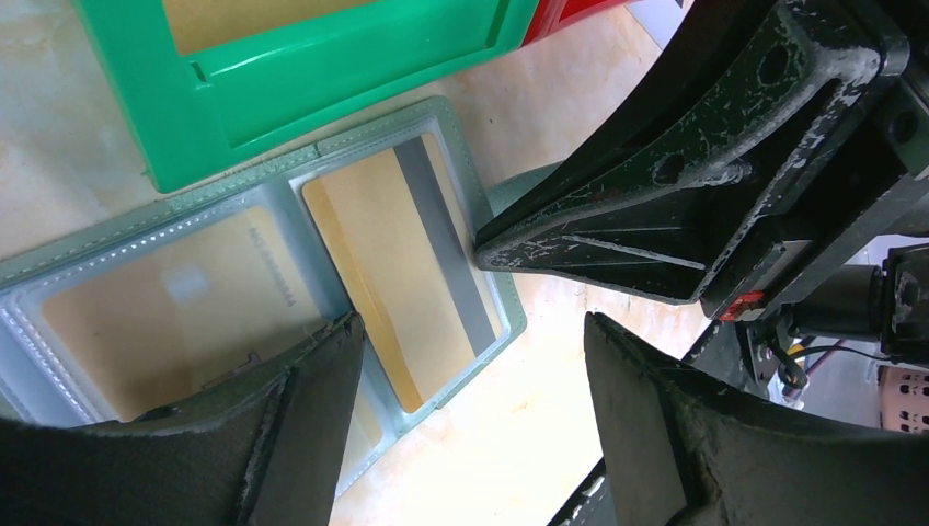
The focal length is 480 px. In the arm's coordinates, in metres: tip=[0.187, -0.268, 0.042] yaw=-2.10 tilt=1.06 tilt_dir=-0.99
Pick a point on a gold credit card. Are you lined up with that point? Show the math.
Gold credit card: pixel (195, 311)
Spot straight below the gripper: (421, 317)
Gap right in the picture ~ -0.072 m
Gap up in the picture ~ 0.005 m
Picture right, in the arm's axes = (cos(yaw), sin(yaw)) = (cos(-2.10), sin(-2.10)) = (-0.505, -0.863)
Picture up, in the arm's axes = (-sin(yaw), cos(yaw)) = (0.863, -0.505)
Move = gap right * picture right + gap up * picture up = -0.072 * (-0.505, -0.863) + 0.005 * (0.863, -0.505) = (0.041, 0.060) m
New position = tip + move = (0.187, -0.268) + (0.041, 0.060) = (0.228, -0.208) m
Length of the move = sqrt(0.041**2 + 0.060**2) = 0.073 m
Lined up (within 0.02 m)? 0.073 >= 0.02, so no
